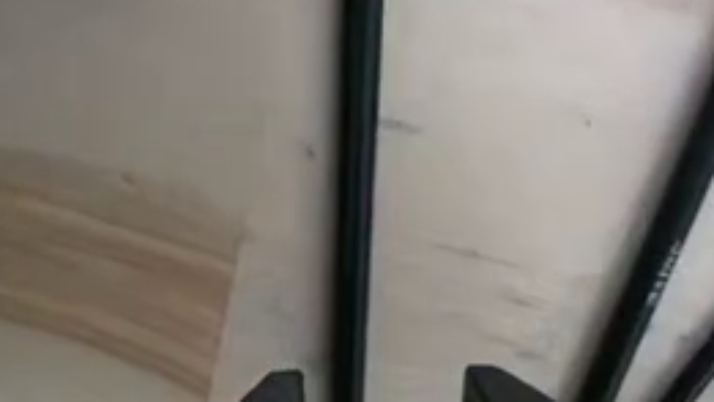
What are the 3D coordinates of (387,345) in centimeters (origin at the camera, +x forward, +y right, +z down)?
(14.5, 0.5, 2.4)

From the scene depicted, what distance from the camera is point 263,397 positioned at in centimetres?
9.4

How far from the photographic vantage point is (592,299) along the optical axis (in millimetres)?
152

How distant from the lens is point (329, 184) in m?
0.140

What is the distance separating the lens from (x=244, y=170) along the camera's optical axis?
5.40 inches

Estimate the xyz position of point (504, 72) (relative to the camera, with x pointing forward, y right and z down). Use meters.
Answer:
(0.145, 0.023, -0.020)

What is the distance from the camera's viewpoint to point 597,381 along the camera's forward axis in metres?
0.151

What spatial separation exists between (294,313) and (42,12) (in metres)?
0.059

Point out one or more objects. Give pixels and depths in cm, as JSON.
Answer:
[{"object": "black paintbrush", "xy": [357, 190], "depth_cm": 13.9}]

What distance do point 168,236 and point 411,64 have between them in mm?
47

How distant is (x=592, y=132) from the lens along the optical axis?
149mm

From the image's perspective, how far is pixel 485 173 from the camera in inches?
5.75

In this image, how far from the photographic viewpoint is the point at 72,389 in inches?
5.29

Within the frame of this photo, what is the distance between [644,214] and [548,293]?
0.83 inches

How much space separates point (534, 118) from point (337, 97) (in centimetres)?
3.3

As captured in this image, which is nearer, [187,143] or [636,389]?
[187,143]
